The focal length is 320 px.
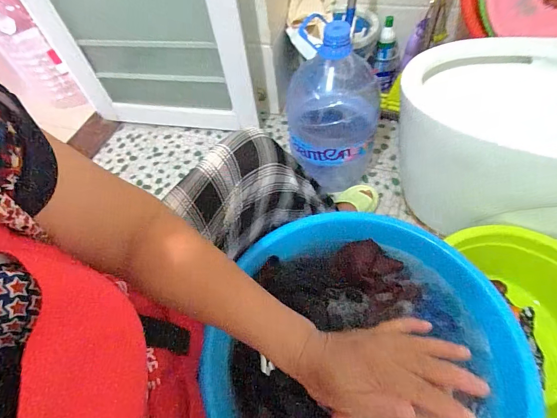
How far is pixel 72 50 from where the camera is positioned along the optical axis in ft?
3.57

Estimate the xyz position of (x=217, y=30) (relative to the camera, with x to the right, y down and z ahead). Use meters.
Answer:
(-0.208, -0.610, 1.099)

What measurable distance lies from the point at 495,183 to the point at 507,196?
1.41 inches

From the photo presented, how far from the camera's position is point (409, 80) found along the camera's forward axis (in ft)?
2.36

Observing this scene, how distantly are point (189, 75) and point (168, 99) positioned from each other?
15.0 cm

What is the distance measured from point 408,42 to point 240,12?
0.57m

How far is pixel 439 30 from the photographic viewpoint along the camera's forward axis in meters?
1.02

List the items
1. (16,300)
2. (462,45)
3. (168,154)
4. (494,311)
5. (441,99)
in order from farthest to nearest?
1. (168,154)
2. (441,99)
3. (462,45)
4. (494,311)
5. (16,300)

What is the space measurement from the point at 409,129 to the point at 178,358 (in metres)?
0.63

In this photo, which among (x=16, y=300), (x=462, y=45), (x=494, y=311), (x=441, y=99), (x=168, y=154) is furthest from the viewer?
(x=168, y=154)

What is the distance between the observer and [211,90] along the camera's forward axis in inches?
43.04

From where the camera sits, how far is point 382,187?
101.8 cm

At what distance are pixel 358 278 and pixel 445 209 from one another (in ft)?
1.29

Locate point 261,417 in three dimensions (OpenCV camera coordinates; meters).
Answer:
(-0.022, 0.271, 0.420)

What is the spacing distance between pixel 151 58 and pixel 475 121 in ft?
3.23

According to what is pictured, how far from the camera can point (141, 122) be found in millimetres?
1275

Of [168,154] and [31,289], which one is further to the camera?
[168,154]

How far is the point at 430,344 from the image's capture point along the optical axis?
1.011 feet

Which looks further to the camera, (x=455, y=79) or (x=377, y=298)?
(x=455, y=79)

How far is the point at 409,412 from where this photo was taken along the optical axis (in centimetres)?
26.8

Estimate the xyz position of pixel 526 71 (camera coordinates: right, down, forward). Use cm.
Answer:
(57.8, -32.1, 74.9)

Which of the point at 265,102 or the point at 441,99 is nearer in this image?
the point at 441,99

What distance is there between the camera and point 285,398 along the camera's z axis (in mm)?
434
